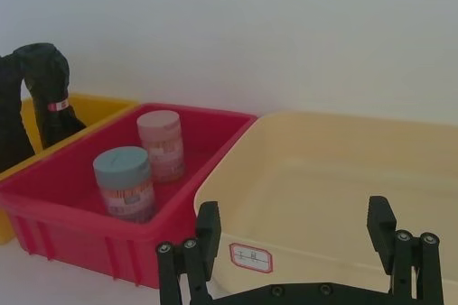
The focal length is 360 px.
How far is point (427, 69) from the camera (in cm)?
40.6
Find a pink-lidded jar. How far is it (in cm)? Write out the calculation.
Position in the image: (158, 127)
Edge pixels: (156, 111), (168, 181)
Apparent size = √((168 - 156)² + (181 - 111)²) = 71 px
Real size ≈ 8.7 cm
Distance = focal length × real size / apparent size = 360 × 8.7 / 71 = 44.1 cm
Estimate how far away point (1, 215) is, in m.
0.34
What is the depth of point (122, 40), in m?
0.50
